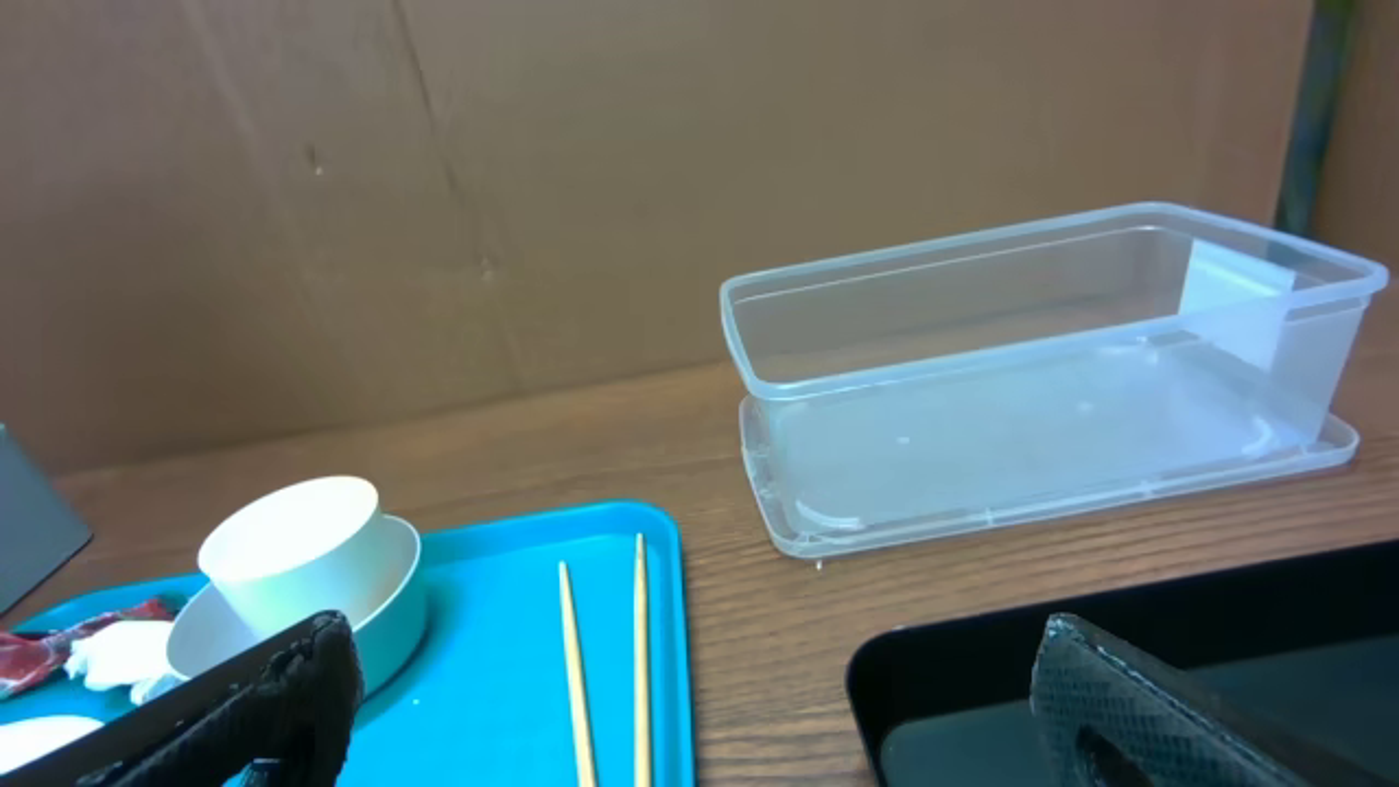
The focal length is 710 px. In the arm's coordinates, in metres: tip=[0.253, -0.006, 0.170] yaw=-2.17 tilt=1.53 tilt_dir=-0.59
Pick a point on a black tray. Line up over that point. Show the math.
Black tray: at (1279, 626)
Spot straight below the gripper: below the image
Offset right in the image ≈ 0.203 m
Offset up in the image ≈ 0.136 m
Image right, in the arm's axes = (cos(yaw), sin(yaw)) = (cos(-2.17), sin(-2.17)) = (-0.564, -0.826)
Image up, in the arm's axes = (-sin(yaw), cos(yaw)) = (0.826, -0.564)
Move = offset right × image right + offset up × image up = 0.203 × (-0.564, -0.826) + 0.136 × (0.826, -0.564) = (-0.002, -0.244) m
Target = tip + move = (0.253, -0.006) + (-0.002, -0.244) = (0.251, -0.250) m
Length of the move = √((-0.002)² + (-0.244)²) = 0.244 m
Lined up already (within 0.02 m)? 0.244 ≥ 0.02, so no
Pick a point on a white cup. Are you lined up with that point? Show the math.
White cup: at (294, 565)
Spot straight below the gripper: below the image
Offset right in the image ≈ -0.192 m
Offset up in the image ≈ 0.166 m
Image right, in the arm's axes = (cos(yaw), sin(yaw)) = (cos(-2.17), sin(-2.17)) = (-0.564, -0.826)
Image up, in the arm's axes = (-sin(yaw), cos(yaw)) = (0.826, -0.564)
Move = offset right × image right + offset up × image up = -0.192 × (-0.564, -0.826) + 0.166 × (0.826, -0.564) = (0.245, 0.065) m
Target = tip + move = (0.253, -0.006) + (0.245, 0.065) = (0.498, 0.059) m
Length of the move = √(0.245² + 0.065²) = 0.253 m
Lined up (within 0.02 m)? 0.253 ≥ 0.02, so no
